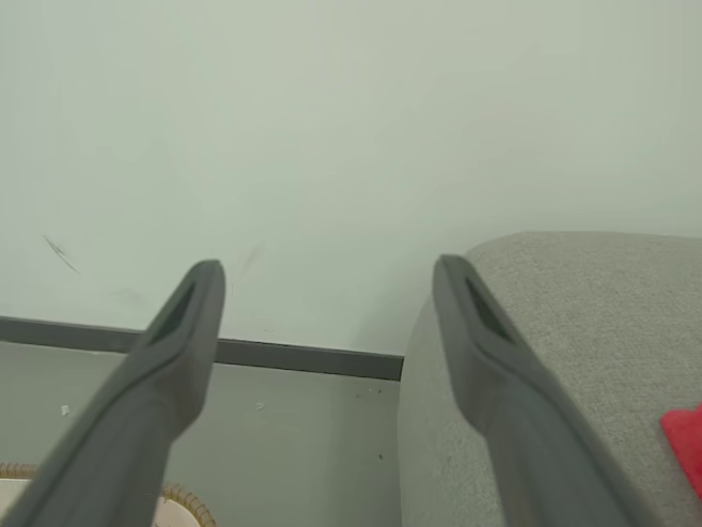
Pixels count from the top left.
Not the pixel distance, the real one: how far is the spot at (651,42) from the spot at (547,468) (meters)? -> They're about 0.509 m apart.
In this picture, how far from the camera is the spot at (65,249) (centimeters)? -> 64.0 cm or so.
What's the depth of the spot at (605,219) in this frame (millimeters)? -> The depth is 573 mm.
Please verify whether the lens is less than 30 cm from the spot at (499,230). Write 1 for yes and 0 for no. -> 0
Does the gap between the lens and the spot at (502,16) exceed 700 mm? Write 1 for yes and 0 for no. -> 0
